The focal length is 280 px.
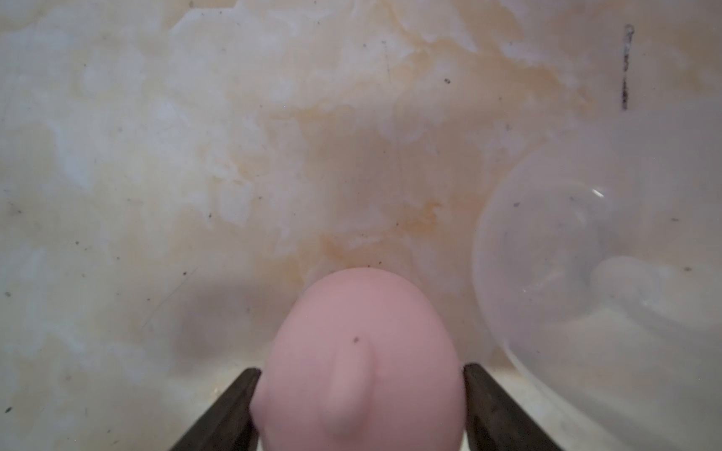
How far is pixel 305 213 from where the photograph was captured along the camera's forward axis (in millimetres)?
115

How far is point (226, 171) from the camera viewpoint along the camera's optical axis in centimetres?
11.6

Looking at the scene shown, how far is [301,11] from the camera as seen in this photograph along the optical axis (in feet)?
0.372

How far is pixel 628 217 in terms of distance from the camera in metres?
0.108

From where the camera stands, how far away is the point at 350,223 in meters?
0.115

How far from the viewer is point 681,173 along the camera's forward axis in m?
0.108

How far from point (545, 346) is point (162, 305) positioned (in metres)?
0.158

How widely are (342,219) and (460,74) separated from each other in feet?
0.228

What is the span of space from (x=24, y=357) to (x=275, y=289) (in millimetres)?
111

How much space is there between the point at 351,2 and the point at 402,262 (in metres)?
0.097

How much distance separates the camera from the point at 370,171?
0.114 meters

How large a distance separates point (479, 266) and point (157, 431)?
15.0 cm

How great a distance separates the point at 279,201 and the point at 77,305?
0.095 m

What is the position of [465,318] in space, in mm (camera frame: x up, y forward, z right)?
(-35, 113, 42)

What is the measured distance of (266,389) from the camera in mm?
72

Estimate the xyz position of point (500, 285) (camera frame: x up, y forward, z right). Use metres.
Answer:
(-0.022, 0.111, 0.055)

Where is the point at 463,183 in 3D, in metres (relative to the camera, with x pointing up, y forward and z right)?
(0.016, 0.113, 0.041)

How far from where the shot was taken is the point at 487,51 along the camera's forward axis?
11.0cm
